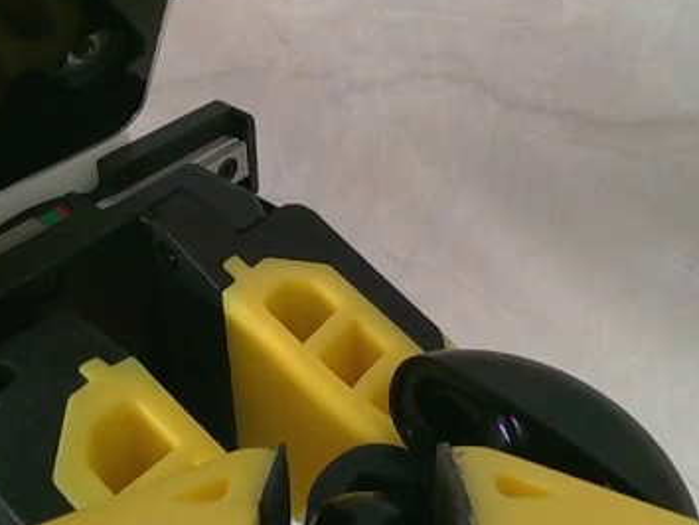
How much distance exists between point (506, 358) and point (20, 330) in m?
0.075

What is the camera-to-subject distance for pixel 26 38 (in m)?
0.087

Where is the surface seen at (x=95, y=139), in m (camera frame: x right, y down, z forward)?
(-0.039, -0.019, 0.117)

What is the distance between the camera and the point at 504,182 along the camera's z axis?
1.314 feet

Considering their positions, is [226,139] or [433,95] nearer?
[226,139]

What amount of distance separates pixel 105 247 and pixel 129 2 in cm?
4.8

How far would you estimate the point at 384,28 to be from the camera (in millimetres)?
491

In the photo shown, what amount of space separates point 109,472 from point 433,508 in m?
0.044

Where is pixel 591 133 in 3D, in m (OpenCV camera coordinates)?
(0.122, -0.066, 0.388)

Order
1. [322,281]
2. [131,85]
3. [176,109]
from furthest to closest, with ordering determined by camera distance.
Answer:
[176,109]
[322,281]
[131,85]

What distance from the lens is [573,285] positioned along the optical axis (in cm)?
36.1

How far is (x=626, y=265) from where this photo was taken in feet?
1.155

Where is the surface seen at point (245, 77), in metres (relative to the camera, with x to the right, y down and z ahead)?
(-0.073, -0.130, 0.538)

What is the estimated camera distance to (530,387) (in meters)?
0.106

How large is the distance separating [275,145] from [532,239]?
190 mm

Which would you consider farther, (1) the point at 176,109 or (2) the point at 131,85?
(1) the point at 176,109

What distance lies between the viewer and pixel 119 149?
14.9 cm

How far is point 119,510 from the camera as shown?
0.248 feet

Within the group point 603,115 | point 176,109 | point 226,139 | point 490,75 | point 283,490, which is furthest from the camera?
point 176,109

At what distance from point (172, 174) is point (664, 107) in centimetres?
30.4

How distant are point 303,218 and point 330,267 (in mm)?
12

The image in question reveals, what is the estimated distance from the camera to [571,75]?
0.408 metres

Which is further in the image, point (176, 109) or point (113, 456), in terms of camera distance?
point (176, 109)
